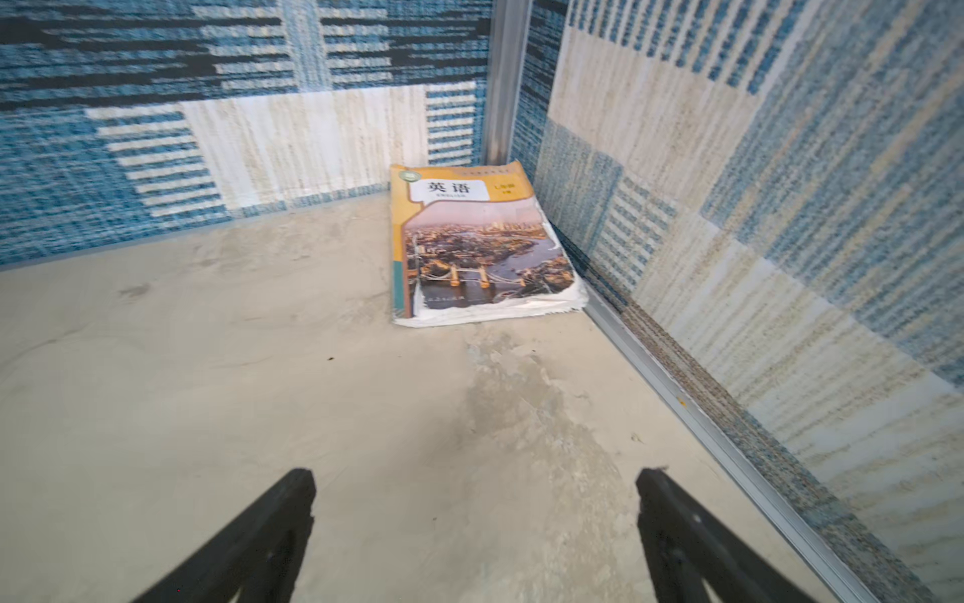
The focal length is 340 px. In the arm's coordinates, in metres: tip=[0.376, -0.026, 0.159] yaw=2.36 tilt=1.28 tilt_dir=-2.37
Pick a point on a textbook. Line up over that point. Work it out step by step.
Textbook: at (480, 246)
Going straight down, the gripper lands at: (462, 590)
Offset right in the image ≈ 0.008 m
Offset up in the image ≈ 0.272 m
Image right, in the arm's axes = (cos(yaw), sin(yaw)) = (cos(2.36), sin(2.36)) = (-0.710, 0.704)
Image up, in the arm's axes = (-sin(yaw), cos(yaw)) = (-0.704, -0.710)
Move = offset right * image right + offset up * image up = 0.008 * (-0.710, 0.704) + 0.272 * (-0.704, -0.710) = (-0.197, -0.187) m
New position = tip + move = (0.376, -0.026) + (-0.197, -0.187) = (0.179, -0.213) m
Distance to move = sqrt((-0.197)^2 + (-0.187)^2) = 0.272 m
Already lined up (within 0.02 m)? 0.272 >= 0.02, so no
